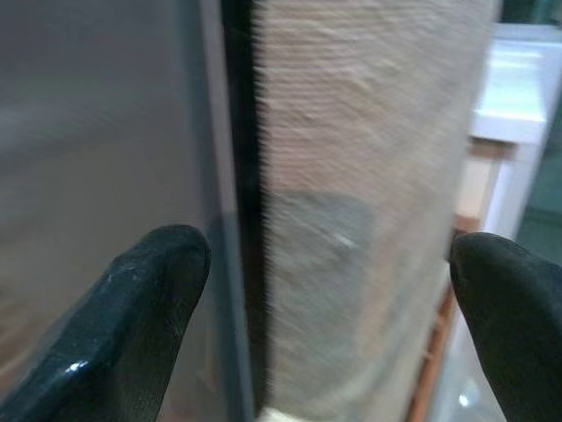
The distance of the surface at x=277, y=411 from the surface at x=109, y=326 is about 10.1 cm.
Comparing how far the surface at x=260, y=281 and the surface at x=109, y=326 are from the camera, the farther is the surface at x=260, y=281.
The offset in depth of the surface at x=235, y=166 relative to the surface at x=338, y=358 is -3.5 cm.
